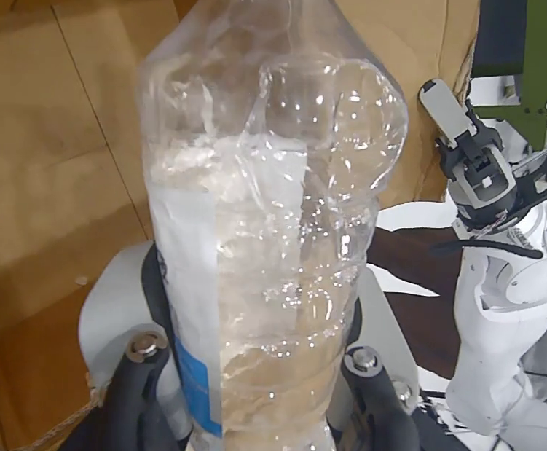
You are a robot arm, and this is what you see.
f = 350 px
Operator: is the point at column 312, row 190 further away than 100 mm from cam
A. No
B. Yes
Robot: A
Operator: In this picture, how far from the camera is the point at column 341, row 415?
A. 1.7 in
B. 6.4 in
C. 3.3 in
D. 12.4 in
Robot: C
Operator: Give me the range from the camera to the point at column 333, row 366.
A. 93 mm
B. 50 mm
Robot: A
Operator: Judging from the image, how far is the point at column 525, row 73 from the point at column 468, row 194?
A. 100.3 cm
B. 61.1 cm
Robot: B
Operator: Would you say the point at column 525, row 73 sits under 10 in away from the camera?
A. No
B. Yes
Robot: A
